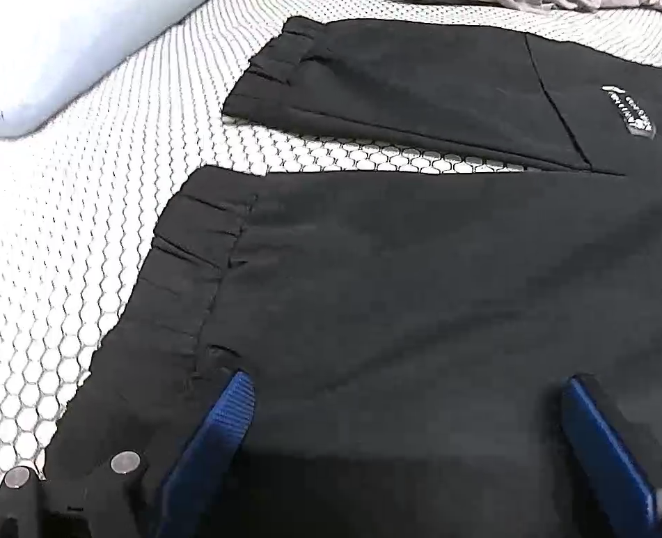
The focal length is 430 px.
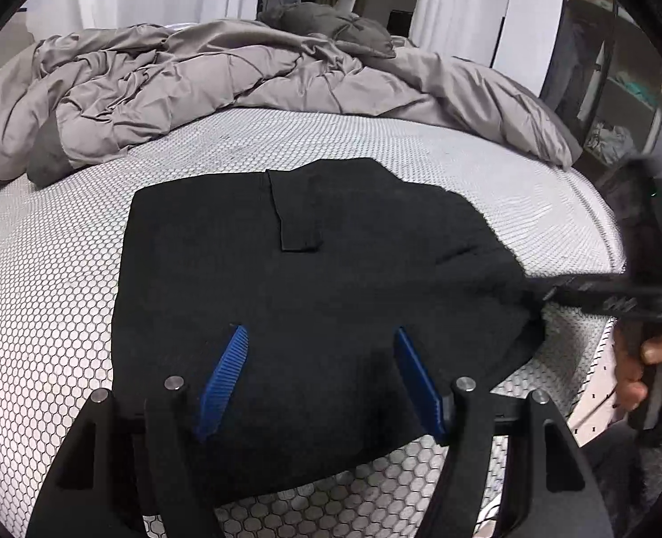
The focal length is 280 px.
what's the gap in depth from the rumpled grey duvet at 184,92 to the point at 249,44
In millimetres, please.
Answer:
93 mm.
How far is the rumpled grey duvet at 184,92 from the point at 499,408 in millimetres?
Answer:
672 mm.
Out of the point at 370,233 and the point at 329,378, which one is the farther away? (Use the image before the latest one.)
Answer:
The point at 370,233.
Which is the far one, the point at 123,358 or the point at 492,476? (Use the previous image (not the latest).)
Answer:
The point at 123,358.
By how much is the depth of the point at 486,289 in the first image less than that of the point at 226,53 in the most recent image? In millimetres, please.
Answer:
338 mm.
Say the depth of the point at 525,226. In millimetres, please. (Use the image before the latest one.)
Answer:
176 mm.
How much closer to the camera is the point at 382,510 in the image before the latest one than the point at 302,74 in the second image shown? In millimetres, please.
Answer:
459 mm.
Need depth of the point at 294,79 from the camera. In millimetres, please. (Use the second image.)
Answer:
575 mm.
